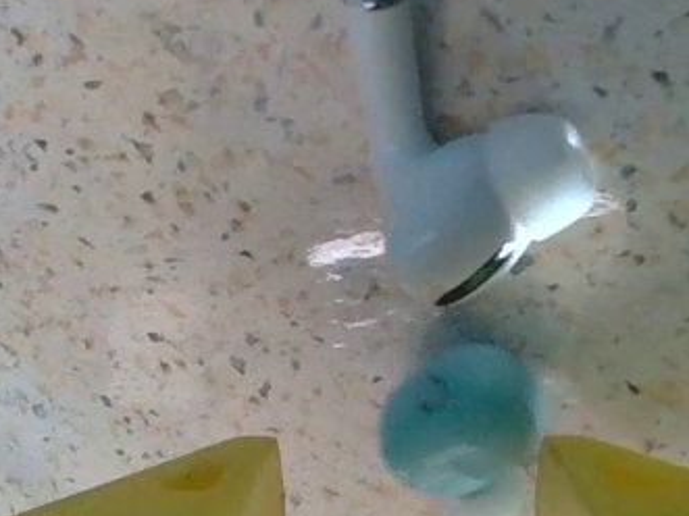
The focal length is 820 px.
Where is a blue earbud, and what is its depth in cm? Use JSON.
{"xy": [456, 423], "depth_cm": 9.3}
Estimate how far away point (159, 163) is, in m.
0.106
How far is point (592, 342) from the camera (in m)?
0.094
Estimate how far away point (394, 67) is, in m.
0.084
